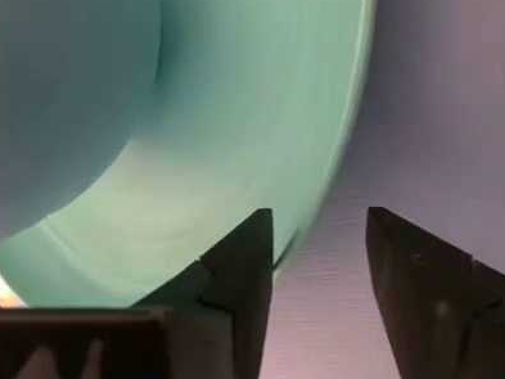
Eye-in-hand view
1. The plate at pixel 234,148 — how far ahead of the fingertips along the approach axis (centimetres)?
4.8
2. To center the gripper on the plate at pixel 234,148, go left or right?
left
